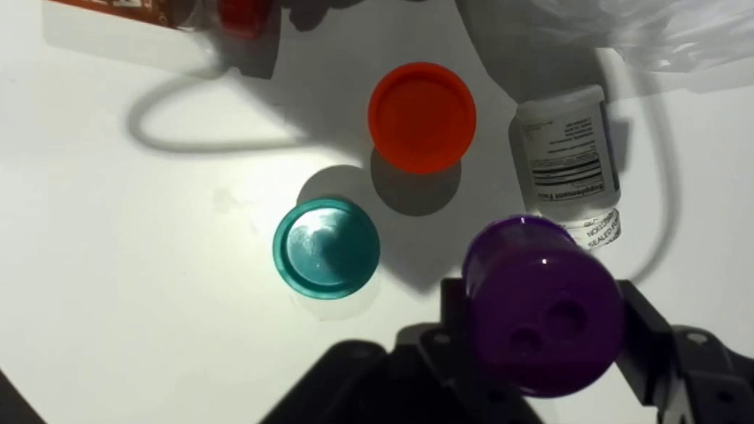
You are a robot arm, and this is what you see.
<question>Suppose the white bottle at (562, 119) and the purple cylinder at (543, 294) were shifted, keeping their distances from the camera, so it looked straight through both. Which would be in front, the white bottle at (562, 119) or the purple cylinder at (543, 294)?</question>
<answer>the purple cylinder</answer>
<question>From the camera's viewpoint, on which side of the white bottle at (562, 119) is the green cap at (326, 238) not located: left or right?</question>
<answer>right</answer>
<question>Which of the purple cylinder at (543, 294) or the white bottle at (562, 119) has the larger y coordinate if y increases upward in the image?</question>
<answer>the white bottle</answer>
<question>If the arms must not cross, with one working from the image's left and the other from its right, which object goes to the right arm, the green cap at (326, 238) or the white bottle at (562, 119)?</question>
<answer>the white bottle</answer>
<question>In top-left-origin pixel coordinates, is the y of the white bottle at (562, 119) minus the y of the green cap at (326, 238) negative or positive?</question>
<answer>negative</answer>
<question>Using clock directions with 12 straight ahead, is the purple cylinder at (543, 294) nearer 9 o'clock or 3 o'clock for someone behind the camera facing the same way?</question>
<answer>3 o'clock</answer>
